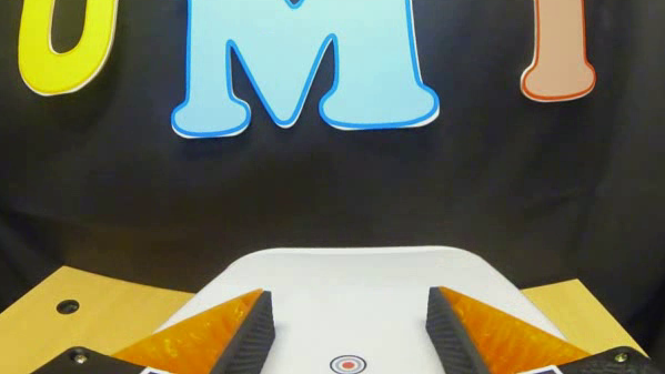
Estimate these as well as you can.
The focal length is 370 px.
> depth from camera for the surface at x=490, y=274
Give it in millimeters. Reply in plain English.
The depth is 222 millimeters.
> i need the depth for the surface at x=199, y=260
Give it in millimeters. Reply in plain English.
It's 569 millimeters away.
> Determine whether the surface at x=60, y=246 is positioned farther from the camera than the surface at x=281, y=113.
Yes
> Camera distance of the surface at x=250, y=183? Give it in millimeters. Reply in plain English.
484 millimeters from the camera.
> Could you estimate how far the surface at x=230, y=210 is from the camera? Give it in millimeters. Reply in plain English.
Roughly 510 millimeters from the viewpoint.
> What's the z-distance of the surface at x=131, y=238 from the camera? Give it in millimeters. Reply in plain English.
565 millimeters.
